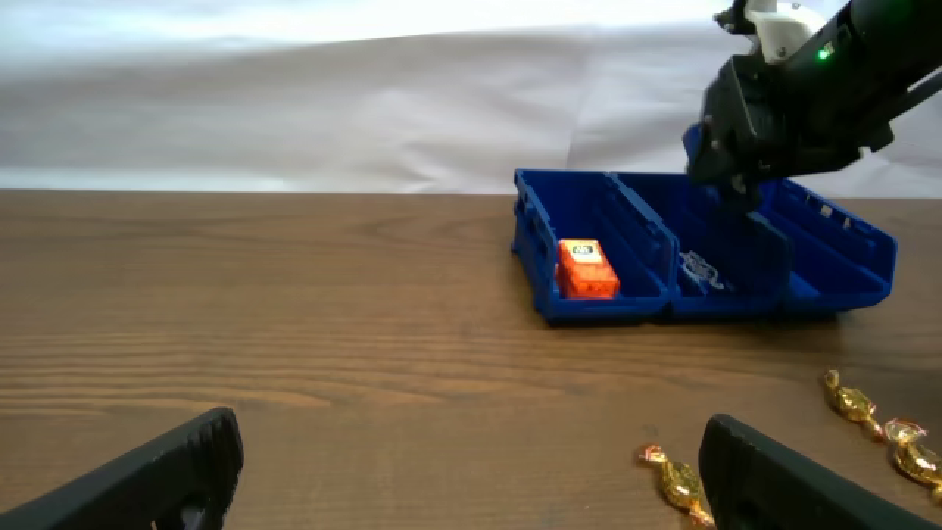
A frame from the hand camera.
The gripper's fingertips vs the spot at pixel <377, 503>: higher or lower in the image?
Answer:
In the image, the gripper's fingertips appear higher than the spot at pixel <377, 503>.
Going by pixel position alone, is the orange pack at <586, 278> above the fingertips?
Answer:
Yes.
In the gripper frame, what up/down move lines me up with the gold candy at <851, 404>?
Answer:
The up/down offset of the gold candy at <851, 404> from the tool axis, in gripper coordinates, is 0.158 m down.
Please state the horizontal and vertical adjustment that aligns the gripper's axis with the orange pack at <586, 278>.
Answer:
Go 0.085 m to the right and 0.109 m down.
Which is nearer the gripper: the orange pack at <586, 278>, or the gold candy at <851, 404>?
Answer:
Should be the orange pack.
